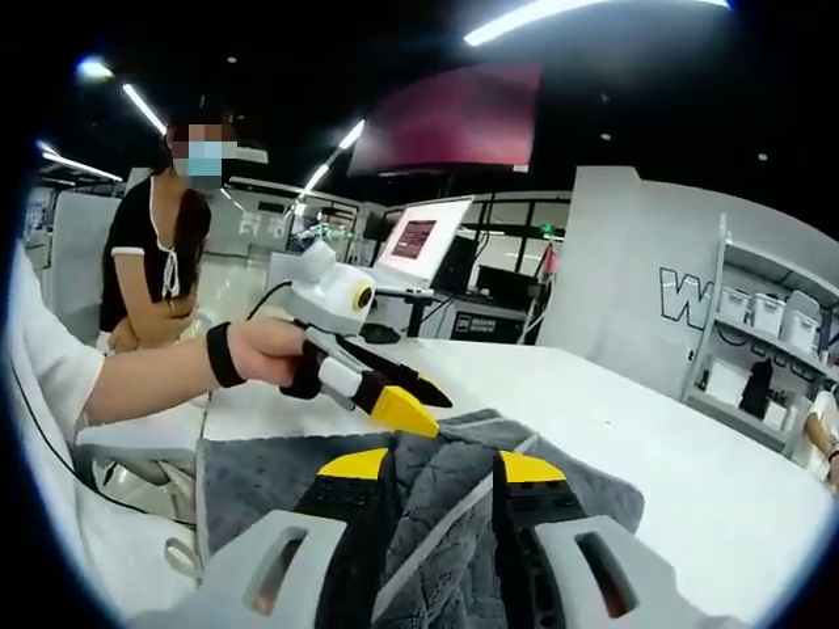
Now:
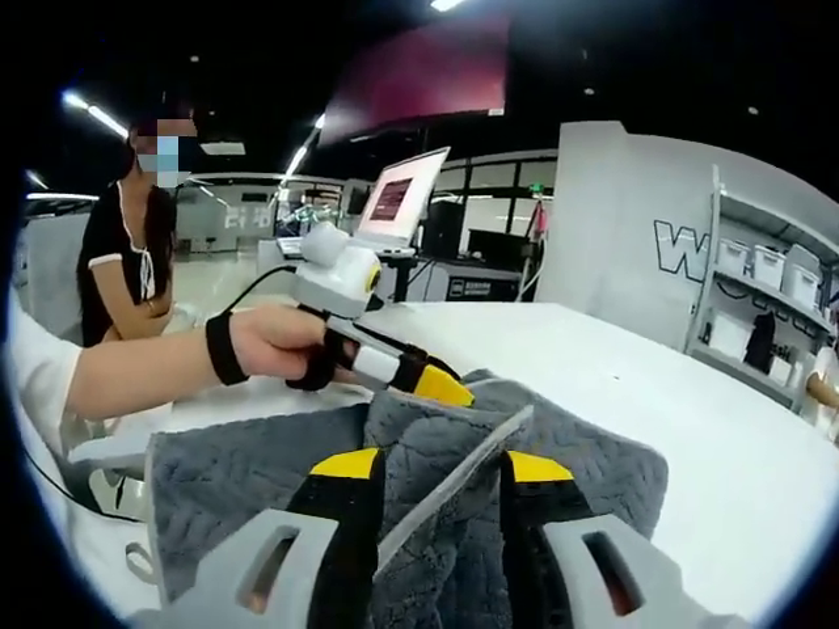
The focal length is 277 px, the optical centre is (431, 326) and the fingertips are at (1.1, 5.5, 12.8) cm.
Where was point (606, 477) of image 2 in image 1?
[589, 504]
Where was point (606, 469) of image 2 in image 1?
[590, 499]
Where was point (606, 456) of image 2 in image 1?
[591, 489]
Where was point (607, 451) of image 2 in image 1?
[593, 485]
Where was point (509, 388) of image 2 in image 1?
[513, 427]
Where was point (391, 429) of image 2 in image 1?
[417, 453]
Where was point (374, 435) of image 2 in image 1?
[402, 458]
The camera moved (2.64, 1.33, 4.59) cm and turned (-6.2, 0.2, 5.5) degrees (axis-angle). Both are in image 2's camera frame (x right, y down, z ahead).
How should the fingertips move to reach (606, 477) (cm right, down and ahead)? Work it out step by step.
In image 1: (589, 504)
Lens distortion: too large to triangulate
Depth ≈ 15.5 cm
Right of the camera ≈ 13.1 cm
Down from the camera ≈ 11.4 cm
From the fingertips = (right, down, depth) - fingertips = (13.1, 11.4, 15.5) - (1.1, 5.5, 12.8) = (12.0, 5.9, 2.7) cm
Between the fingers? no
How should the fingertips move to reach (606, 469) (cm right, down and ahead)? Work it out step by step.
In image 1: (590, 499)
Lens distortion: too large to triangulate
Depth ≈ 16.4 cm
Right of the camera ≈ 13.7 cm
Down from the camera ≈ 11.2 cm
From the fingertips = (right, down, depth) - fingertips = (13.7, 11.2, 16.4) - (1.1, 5.5, 12.8) = (12.6, 5.7, 3.6) cm
Between the fingers? no
